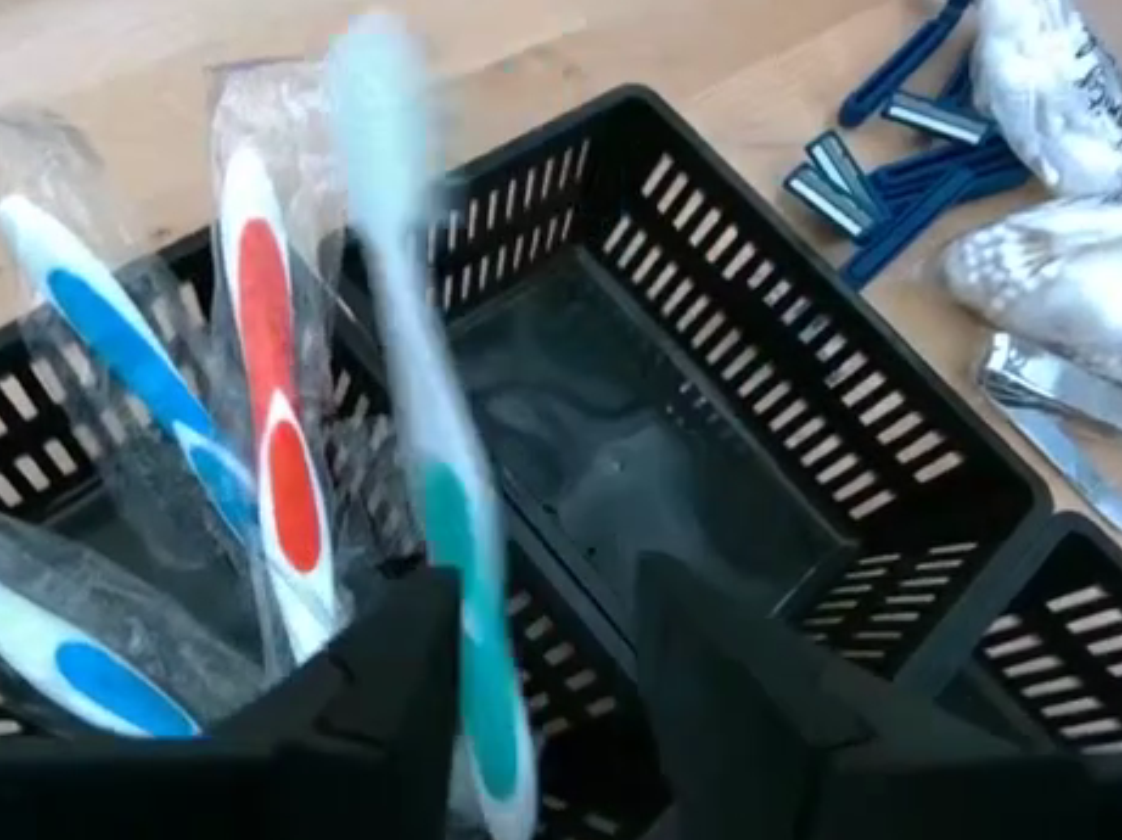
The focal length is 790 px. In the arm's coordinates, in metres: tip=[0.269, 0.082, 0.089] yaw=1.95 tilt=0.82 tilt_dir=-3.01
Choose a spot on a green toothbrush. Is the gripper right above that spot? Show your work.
Green toothbrush: pixel (429, 458)
Spot straight below the gripper: (415, 679)
Error right in the picture ≈ -0.010 m
Error up in the picture ≈ 0.033 m
Picture right, in the arm's axes = (cos(yaw), sin(yaw)) = (cos(1.95), sin(1.95)) = (-0.370, 0.929)
Picture up, in the arm's axes = (-sin(yaw), cos(yaw)) = (-0.929, -0.370)
Move = error right × picture right + error up × picture up = -0.010 × (-0.370, 0.929) + 0.033 × (-0.929, -0.370) = (-0.027, -0.022) m
Target = tip + move = (0.269, 0.082) + (-0.027, -0.022) = (0.242, 0.060) m
Length of the move = √((-0.027)² + (-0.022)²) = 0.035 m
Lined up (within 0.02 m)? 0.035 ≥ 0.02, so no
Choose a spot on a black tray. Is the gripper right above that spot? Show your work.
Black tray: pixel (855, 458)
Spot straight below the gripper: (415, 679)
Error right in the picture ≈ 0.117 m
Error up in the picture ≈ 0.060 m
Picture right, in the arm's axes = (cos(yaw), sin(yaw)) = (cos(1.95), sin(1.95)) = (-0.370, 0.929)
Picture up, in the arm's axes = (-sin(yaw), cos(yaw)) = (-0.929, -0.370)
Move = error right × picture right + error up × picture up = 0.117 × (-0.370, 0.929) + 0.060 × (-0.929, -0.370) = (-0.099, 0.086) m
Target = tip + move = (0.269, 0.082) + (-0.099, 0.086) = (0.170, 0.168) m
Length of the move = √((-0.099)² + 0.086²) = 0.131 m
Lined up (within 0.02 m)? 0.131 ≥ 0.02, so no
